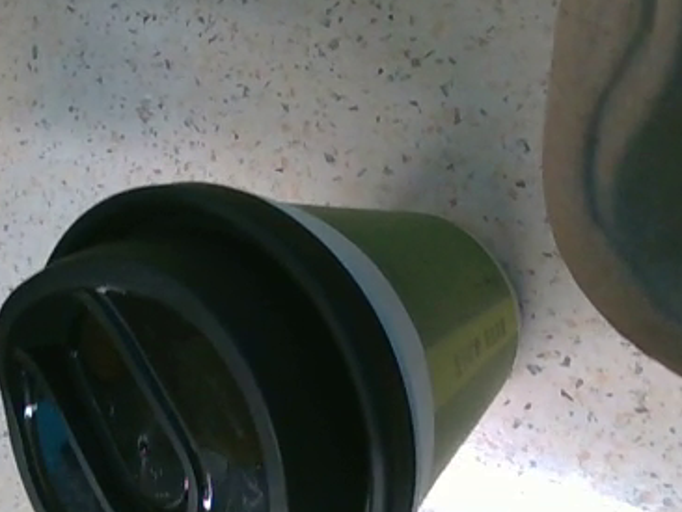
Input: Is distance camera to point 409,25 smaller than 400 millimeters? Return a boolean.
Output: true
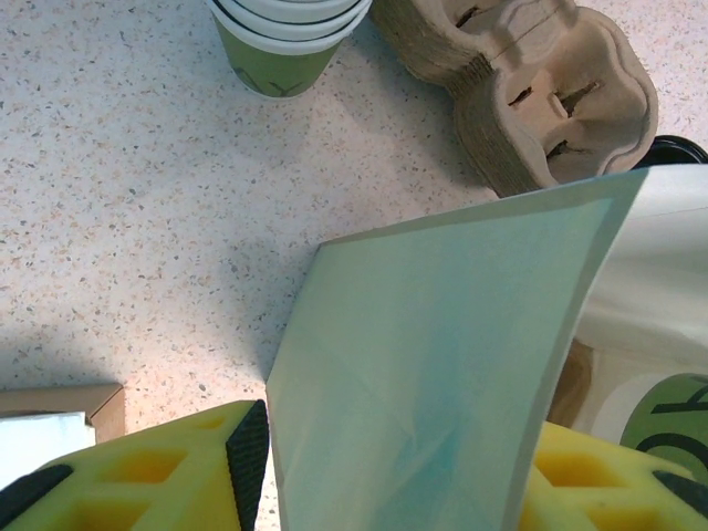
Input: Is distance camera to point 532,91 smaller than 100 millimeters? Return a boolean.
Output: false
